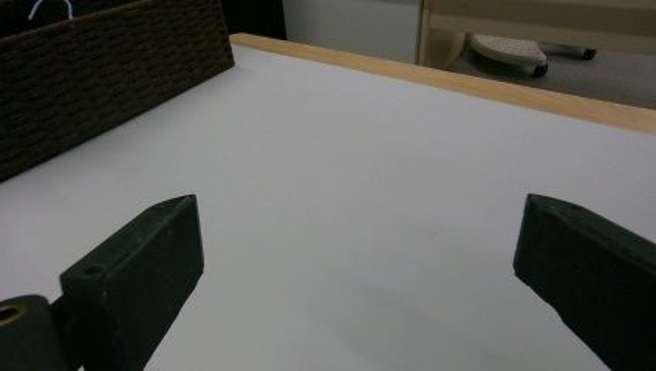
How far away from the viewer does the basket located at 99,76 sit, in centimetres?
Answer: 39.3 cm.
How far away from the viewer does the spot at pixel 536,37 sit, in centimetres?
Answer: 118.7 cm.
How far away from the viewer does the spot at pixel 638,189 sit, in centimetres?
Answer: 27.4 cm.
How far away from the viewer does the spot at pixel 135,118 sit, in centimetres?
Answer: 44.3 cm.
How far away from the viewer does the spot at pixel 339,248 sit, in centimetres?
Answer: 25.8 cm.
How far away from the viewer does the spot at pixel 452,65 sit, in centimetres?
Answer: 179.3 cm.
